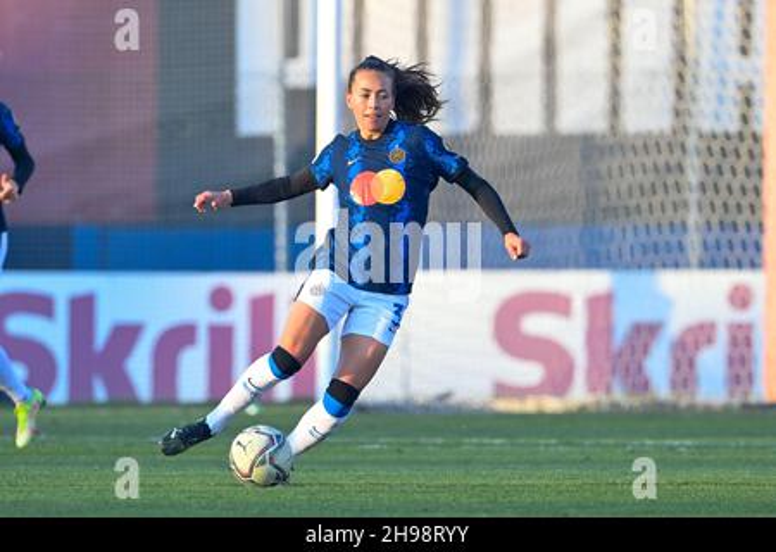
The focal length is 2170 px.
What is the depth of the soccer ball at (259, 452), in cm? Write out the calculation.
Endpoints: (228, 457), (290, 457)
Physical size ≈ 25.0 cm
Size in the image = 290 - 228 = 62 px
Distance from the camera = focal length × physical size / size in the image = 2170 × 25.0 / 62 = 875.0 cm
